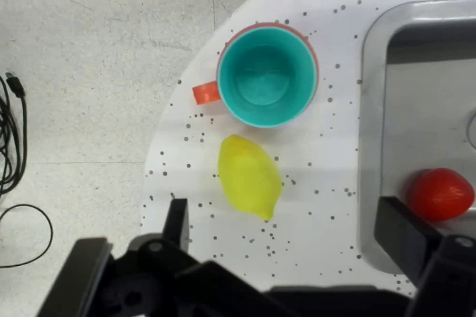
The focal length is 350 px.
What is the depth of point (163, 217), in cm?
27.1
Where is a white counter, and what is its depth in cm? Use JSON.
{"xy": [324, 232], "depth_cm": 25.8}
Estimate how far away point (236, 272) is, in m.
0.274
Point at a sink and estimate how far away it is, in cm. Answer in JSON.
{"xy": [371, 143], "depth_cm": 23.9}
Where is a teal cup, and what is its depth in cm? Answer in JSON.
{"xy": [265, 78], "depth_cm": 23.6}
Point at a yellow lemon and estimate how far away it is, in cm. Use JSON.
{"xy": [248, 177], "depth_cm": 22.1}
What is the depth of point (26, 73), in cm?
82.5
